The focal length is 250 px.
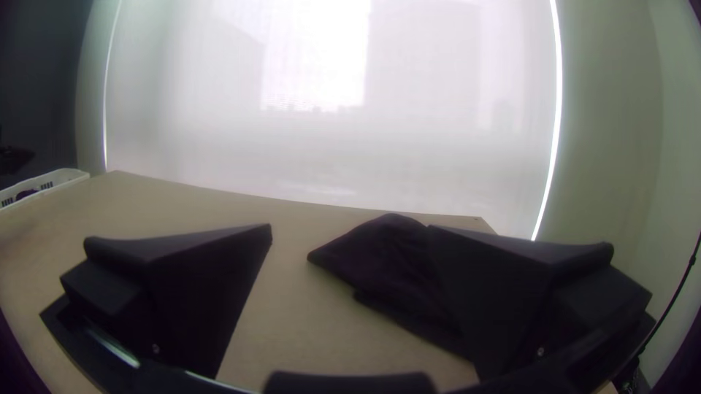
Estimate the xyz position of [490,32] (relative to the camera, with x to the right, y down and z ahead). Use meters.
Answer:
(0.393, -0.382, 0.554)

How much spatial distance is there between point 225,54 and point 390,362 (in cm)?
82.1

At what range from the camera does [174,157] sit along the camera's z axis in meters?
0.732

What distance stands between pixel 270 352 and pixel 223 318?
0.173 m

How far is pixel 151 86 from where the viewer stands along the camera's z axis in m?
0.692

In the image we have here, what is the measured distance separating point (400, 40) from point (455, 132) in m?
0.284

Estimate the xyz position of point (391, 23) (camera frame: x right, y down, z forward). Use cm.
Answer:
(10.6, -38.2, 58.2)

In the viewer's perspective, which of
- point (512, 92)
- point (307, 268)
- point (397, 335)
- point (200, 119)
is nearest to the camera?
point (397, 335)

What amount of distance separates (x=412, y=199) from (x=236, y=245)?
2.075 feet

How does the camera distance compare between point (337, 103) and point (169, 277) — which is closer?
point (169, 277)

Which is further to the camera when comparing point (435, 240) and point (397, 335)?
point (397, 335)

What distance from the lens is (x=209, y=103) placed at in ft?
2.234

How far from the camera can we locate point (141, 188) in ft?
1.680

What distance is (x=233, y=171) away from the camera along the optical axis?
2.342 ft

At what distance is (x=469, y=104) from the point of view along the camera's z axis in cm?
60.4

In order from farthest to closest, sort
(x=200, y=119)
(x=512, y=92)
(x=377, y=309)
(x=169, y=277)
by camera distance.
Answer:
1. (x=200, y=119)
2. (x=512, y=92)
3. (x=377, y=309)
4. (x=169, y=277)

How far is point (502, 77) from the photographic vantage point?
1.893ft

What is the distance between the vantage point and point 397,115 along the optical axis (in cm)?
63.1

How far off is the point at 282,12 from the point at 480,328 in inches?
30.58

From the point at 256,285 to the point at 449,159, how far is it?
0.556 meters

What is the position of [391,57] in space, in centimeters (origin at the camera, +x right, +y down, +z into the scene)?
(10.4, -28.6, 60.2)

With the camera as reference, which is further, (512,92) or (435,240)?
(512,92)

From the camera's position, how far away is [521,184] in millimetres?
634
